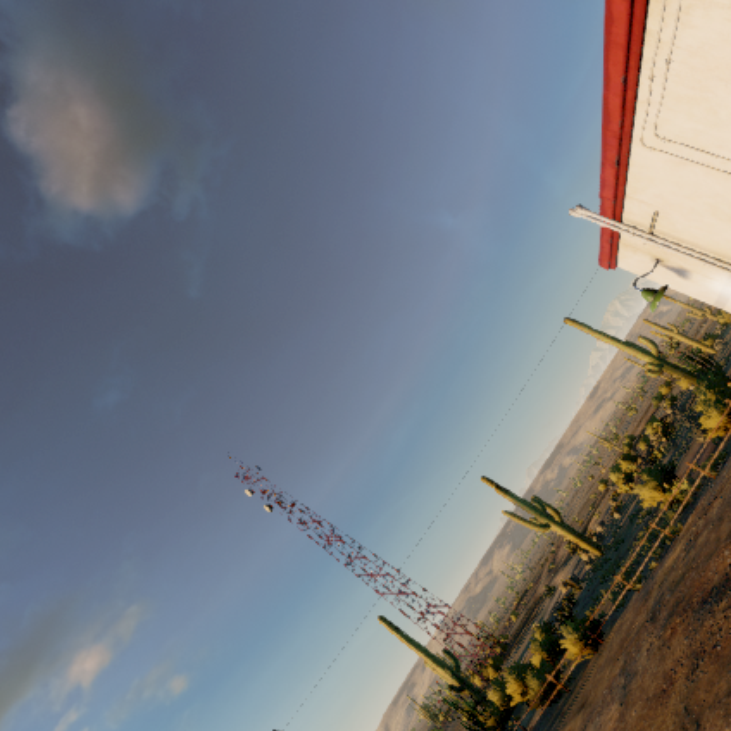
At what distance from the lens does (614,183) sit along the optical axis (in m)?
6.29

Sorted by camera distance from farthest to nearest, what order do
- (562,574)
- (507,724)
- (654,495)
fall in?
(562,574) → (507,724) → (654,495)

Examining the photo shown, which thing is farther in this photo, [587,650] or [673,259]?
[587,650]

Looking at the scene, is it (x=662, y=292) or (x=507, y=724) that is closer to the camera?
(x=662, y=292)

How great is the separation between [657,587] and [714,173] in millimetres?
16578

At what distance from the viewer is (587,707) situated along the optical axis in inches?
671

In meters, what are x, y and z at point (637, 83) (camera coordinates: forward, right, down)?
(4.53, 2.19, -2.24)

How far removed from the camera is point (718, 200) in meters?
5.68

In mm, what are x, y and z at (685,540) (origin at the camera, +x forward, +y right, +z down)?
(17620, 10407, 5722)

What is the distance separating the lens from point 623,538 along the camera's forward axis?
32520 millimetres

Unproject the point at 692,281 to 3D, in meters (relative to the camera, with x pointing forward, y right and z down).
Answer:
(8.22, 4.85, -1.20)

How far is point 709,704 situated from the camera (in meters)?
9.07

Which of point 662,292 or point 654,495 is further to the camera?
point 654,495

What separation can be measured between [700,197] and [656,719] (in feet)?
34.3

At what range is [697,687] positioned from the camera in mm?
9886

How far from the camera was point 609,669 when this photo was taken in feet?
56.3

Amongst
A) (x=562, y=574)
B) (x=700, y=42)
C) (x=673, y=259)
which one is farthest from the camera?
(x=562, y=574)

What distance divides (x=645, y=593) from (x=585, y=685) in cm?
407

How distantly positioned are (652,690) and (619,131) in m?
12.1

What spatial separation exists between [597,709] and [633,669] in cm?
238

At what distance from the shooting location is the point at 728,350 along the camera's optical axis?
4298 cm

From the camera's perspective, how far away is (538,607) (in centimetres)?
7756

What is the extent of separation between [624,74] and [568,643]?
21802mm
